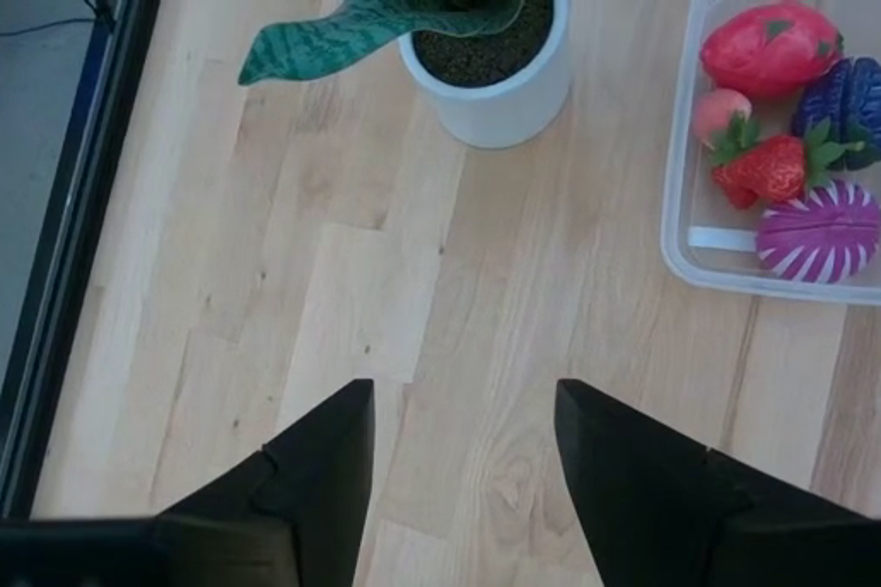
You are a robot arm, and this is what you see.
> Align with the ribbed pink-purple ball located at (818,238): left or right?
I'd say right.
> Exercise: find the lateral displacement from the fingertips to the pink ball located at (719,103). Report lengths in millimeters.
156 mm to the right to line up with the pink ball located at (719,103).
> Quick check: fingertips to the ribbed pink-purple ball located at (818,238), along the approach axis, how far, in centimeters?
Around 17.5 cm to go.
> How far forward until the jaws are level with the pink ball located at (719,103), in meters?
Looks like 0.230 m.
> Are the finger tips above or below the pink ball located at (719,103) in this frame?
In the frame, the finger tips are below the pink ball located at (719,103).
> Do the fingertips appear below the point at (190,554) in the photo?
No.
